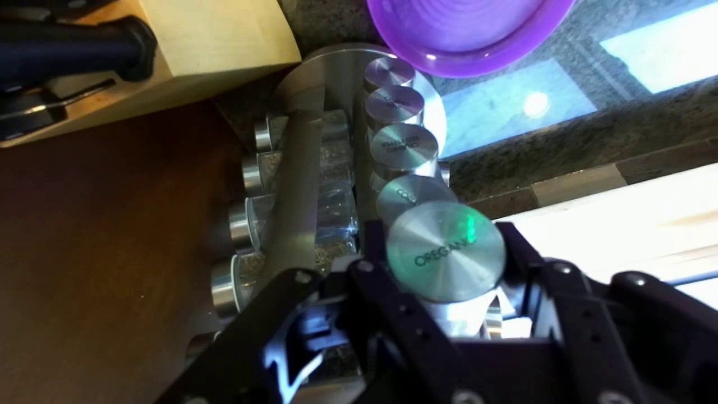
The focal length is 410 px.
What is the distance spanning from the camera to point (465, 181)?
1.706ft

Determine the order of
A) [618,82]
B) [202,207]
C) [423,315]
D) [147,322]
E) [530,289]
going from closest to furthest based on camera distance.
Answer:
[423,315]
[530,289]
[147,322]
[202,207]
[618,82]

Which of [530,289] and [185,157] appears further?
[185,157]

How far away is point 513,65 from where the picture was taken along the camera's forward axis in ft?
1.370

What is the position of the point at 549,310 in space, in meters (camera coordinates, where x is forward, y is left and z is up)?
(0.104, -0.047, -0.027)

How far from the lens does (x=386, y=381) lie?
3.31 inches

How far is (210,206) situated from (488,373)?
34.2 cm

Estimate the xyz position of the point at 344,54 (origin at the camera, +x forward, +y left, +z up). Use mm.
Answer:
(380, 16, 137)

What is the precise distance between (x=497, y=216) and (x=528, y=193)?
48 millimetres

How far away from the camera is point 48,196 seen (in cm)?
24.2

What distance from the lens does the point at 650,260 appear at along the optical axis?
1.627 feet

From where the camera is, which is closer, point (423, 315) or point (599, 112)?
point (423, 315)

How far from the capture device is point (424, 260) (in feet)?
0.477

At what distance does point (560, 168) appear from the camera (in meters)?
0.507

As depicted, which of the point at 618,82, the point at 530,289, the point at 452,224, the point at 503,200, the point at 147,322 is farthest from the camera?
the point at 503,200

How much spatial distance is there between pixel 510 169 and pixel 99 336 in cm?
44.5

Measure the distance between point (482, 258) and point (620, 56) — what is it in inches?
15.05

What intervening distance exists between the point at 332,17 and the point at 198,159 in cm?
18.3

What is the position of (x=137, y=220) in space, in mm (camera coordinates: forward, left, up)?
(298, 162, -12)

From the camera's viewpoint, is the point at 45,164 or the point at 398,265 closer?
the point at 398,265

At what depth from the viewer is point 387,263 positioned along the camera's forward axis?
0.436 ft

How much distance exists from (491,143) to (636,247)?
0.706ft

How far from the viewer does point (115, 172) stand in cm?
29.4
